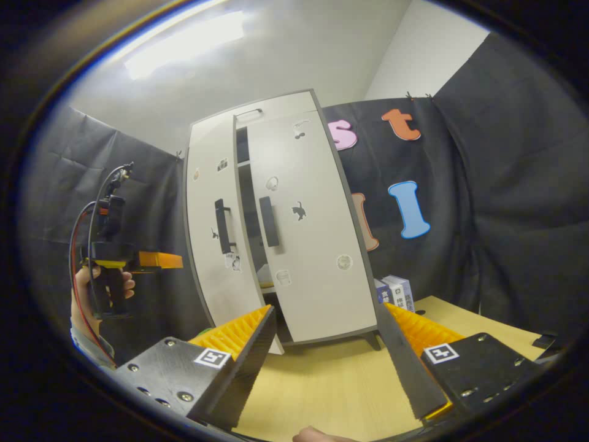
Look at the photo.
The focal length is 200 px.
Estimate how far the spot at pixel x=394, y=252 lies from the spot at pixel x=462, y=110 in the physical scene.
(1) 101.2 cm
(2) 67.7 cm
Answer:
1
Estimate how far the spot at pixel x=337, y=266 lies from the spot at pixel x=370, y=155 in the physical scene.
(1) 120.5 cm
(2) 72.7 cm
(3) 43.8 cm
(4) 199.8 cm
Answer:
2
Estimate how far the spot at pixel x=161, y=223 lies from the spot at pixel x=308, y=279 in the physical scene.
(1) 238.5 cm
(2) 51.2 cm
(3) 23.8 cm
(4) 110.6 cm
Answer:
4
